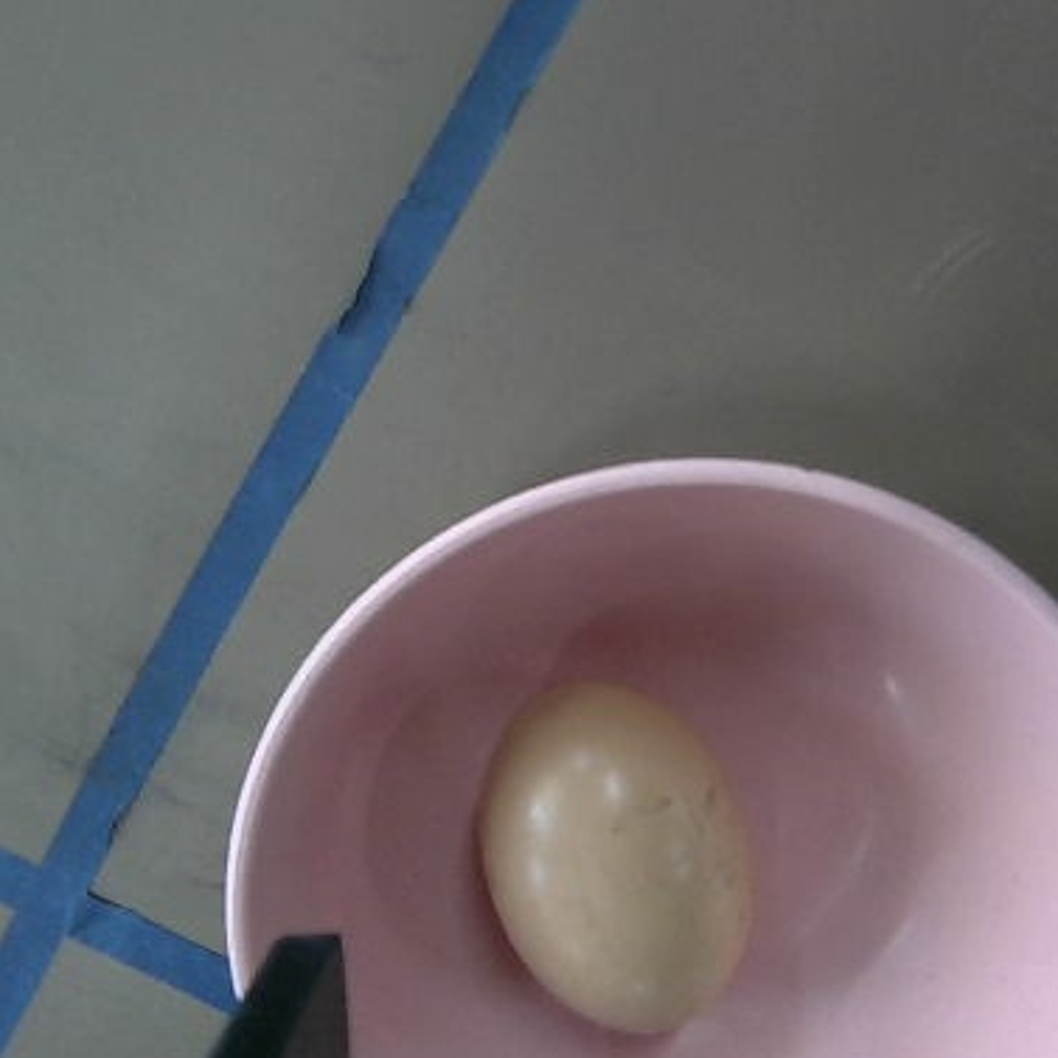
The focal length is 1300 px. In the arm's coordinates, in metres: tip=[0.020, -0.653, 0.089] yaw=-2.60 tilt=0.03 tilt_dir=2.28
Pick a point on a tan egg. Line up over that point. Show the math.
Tan egg: at (615, 854)
Where the gripper would land: (707, 804)
Offset right in the image ~ -0.015 m
Offset up in the image ~ -0.008 m
Image right, in the arm's axes = (cos(yaw), sin(yaw)) = (cos(-2.60), sin(-2.60)) = (-0.857, -0.516)
Image up, in the arm's axes = (-sin(yaw), cos(yaw)) = (0.516, -0.857)
Move = offset right * image right + offset up * image up = -0.015 * (-0.857, -0.516) + (-0.008) * (0.516, -0.857) = (0.009, 0.015) m
Goal = tip + move = (0.020, -0.653) + (0.009, 0.015) = (0.029, -0.638) m
Distance to move = sqrt(0.009**2 + 0.015**2) = 0.017 m
Lined up before moving (within 0.02 m)? 0.017 < 0.02, so yes
